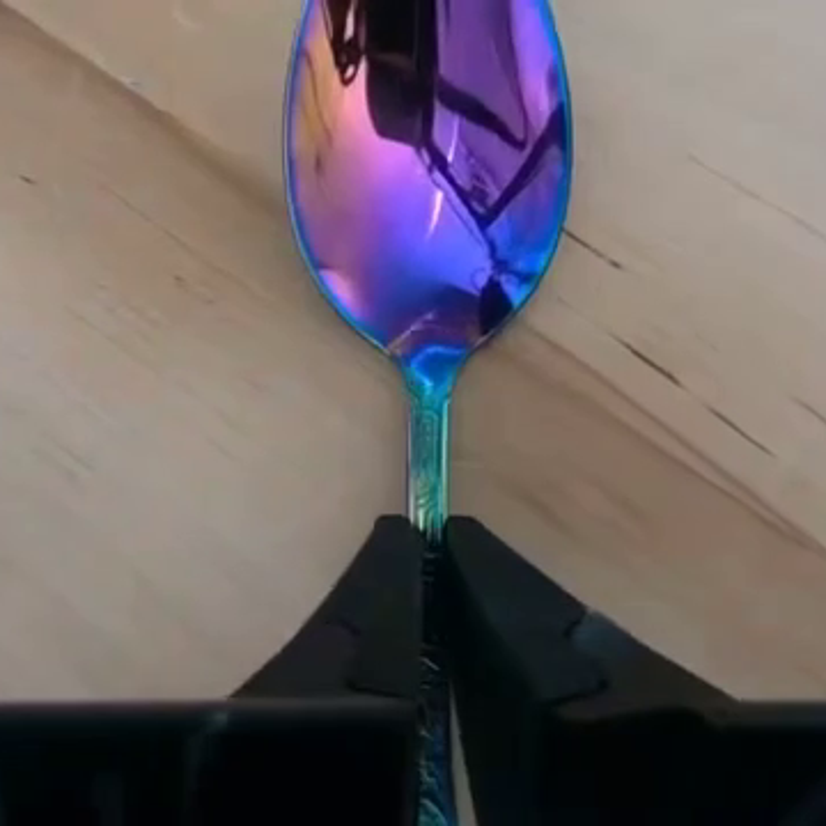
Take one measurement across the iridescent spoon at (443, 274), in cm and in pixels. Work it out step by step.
True size ≈ 3.2 cm
Edges: (315, 274), (542, 274)
Apparent size = 542 - 315 = 227 px
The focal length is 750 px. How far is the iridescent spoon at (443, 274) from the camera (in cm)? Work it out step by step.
Depth = focal length * true size / apparent size = 750 * 3.2 / 227 = 10.6 cm
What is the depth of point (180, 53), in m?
0.12
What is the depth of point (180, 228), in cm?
11.8
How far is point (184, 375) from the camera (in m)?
0.11
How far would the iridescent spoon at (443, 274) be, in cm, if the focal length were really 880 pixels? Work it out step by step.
Depth = focal length * true size / apparent size = 880 * 3.2 / 227 = 12.4 cm
